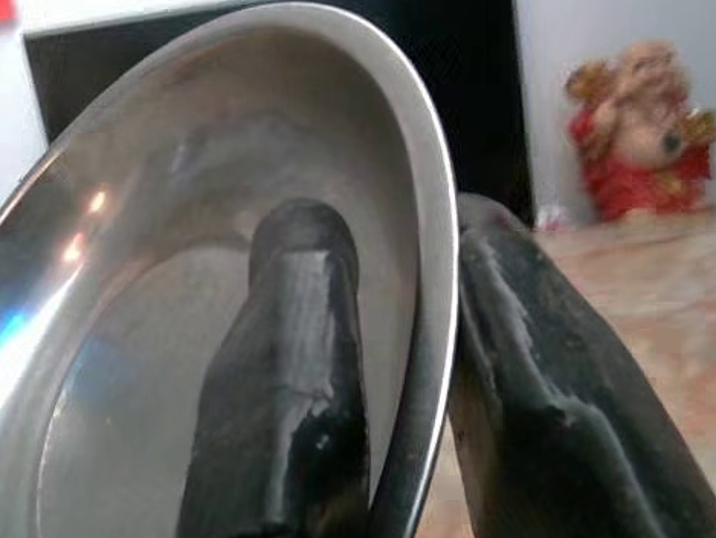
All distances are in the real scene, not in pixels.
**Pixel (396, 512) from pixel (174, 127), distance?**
Around 0.149 m.

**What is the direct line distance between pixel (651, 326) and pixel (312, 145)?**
Around 0.552 m.

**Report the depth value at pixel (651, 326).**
Around 0.608 m.

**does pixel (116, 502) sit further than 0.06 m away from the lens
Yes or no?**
Yes.

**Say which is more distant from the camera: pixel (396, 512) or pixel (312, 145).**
Pixel (312, 145).

